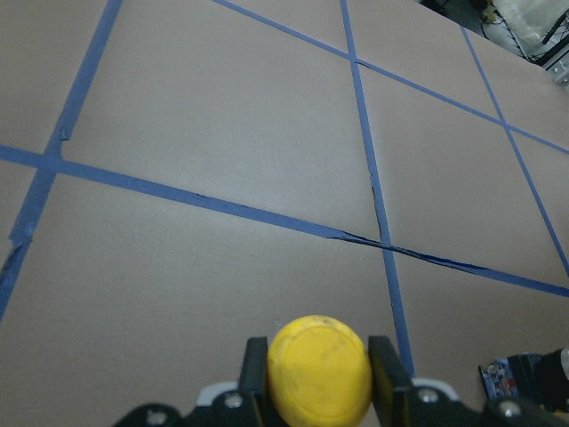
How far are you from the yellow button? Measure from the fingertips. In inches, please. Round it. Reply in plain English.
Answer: Looks like 1 inch.
